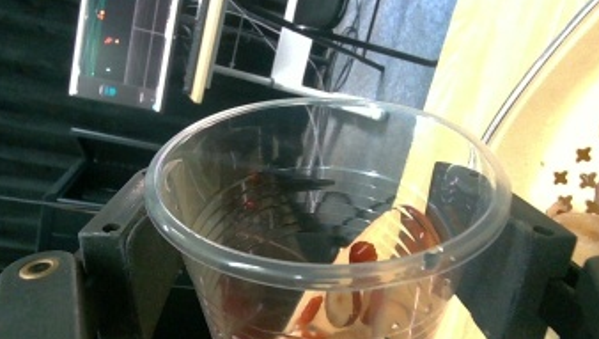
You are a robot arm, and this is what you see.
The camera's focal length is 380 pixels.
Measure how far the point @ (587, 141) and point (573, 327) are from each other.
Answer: roughly 0.13 m
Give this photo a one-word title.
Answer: Cup
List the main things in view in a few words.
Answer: Clear plastic cup, black gripper jaws, screen, cables, wooden surface
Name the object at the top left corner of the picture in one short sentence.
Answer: It is a lit display screen.
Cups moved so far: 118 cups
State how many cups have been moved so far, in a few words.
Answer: 118 cups
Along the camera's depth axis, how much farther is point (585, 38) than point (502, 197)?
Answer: roughly 0.08 m
